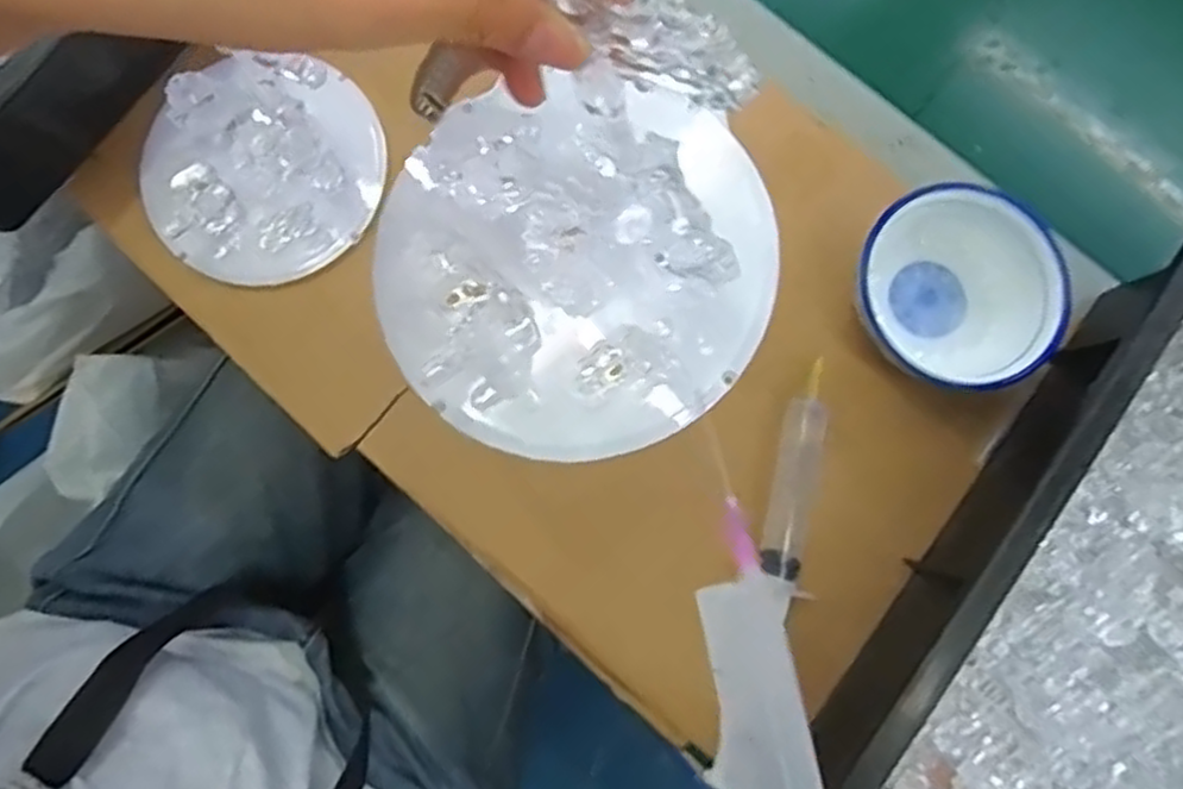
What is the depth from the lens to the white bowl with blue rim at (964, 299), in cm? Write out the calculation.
Edges: (856, 286), (1070, 286)
Real span across the view: about 10.8 cm
Span in the image = 1070 - 856 = 214 px
Focal length: about 820 px
Depth = focal length * real span / span in the image = 820 * 10.8 / 214 = 41.4 cm
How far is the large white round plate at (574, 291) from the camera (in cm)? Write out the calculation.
Edges: (370, 268), (778, 268)
Real span across the view: about 12.9 cm
Span in the image = 778 - 370 = 408 px
Depth = focal length * real span / span in the image = 820 * 12.9 / 408 = 25.9 cm
